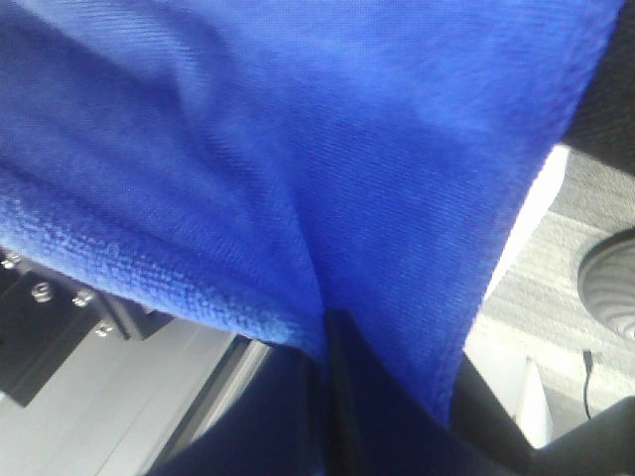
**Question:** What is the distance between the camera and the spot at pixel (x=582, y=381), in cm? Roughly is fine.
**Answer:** 151cm

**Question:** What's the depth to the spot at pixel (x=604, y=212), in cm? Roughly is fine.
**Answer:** 101cm

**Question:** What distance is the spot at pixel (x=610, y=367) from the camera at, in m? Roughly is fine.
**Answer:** 1.41m

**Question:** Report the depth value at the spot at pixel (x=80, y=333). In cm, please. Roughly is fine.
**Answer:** 28cm

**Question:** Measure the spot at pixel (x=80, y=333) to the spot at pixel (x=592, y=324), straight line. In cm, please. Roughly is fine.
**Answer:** 134cm

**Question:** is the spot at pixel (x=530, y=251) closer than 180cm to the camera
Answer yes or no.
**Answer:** yes

